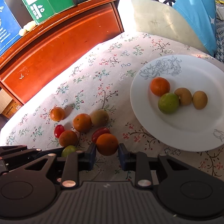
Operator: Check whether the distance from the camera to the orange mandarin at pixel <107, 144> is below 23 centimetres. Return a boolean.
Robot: True
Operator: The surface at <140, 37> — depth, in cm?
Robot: Estimated at 34.1 centimetres.
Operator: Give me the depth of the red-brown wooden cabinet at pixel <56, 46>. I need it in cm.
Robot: Maybe 32.1 centimetres.
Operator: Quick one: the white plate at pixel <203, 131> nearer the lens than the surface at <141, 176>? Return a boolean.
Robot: False
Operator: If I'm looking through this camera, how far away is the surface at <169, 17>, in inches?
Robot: Its depth is about 9.5 inches.
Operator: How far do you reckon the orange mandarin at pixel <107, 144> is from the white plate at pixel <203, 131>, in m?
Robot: It's about 0.136 metres.
